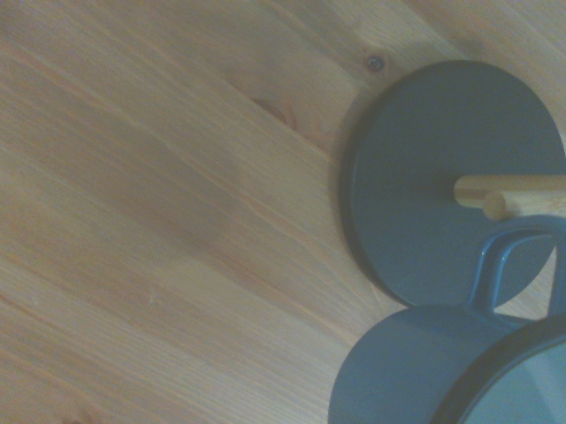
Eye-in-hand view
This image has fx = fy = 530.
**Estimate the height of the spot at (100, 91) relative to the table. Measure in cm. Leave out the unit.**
0.0

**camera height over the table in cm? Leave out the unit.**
30.0

